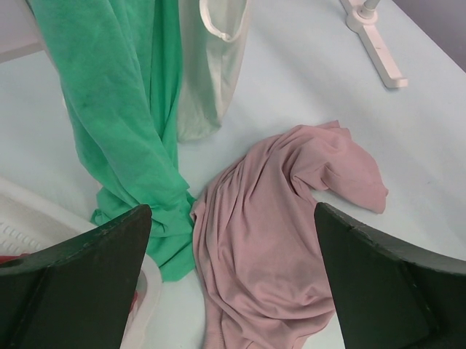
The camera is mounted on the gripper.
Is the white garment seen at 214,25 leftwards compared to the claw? yes
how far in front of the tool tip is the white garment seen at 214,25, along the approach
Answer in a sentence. To be level with the white garment seen at 214,25, the gripper must still advance 8.4 inches.
